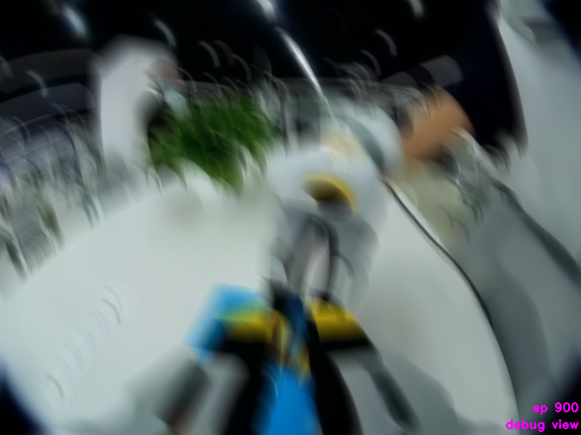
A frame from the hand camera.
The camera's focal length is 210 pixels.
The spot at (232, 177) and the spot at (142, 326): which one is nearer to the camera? the spot at (142, 326)
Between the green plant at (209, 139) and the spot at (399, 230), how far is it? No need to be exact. approx. 20 inches
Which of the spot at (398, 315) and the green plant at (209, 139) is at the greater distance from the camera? the green plant at (209, 139)
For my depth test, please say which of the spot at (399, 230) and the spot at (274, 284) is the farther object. the spot at (399, 230)
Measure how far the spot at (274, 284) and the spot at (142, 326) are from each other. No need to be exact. approx. 9 inches
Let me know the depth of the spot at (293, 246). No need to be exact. approx. 6 inches
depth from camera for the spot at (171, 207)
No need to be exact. approx. 24 inches
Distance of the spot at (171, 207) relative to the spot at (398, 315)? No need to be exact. approx. 26 inches
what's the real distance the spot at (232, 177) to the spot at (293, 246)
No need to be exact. approx. 17 inches
